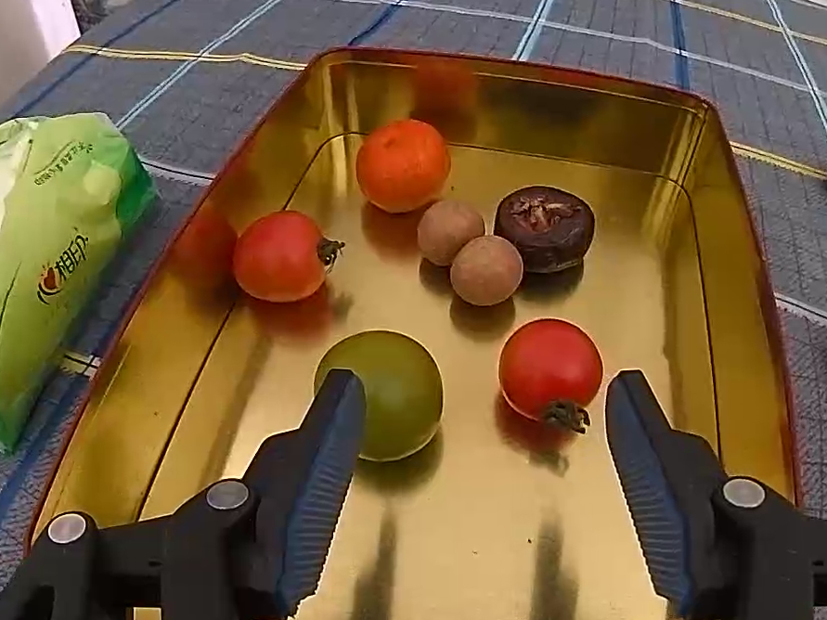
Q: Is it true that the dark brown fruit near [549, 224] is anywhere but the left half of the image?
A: Yes.
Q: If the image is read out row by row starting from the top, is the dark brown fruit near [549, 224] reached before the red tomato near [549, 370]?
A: Yes.
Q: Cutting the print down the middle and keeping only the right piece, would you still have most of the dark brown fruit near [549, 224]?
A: Yes.
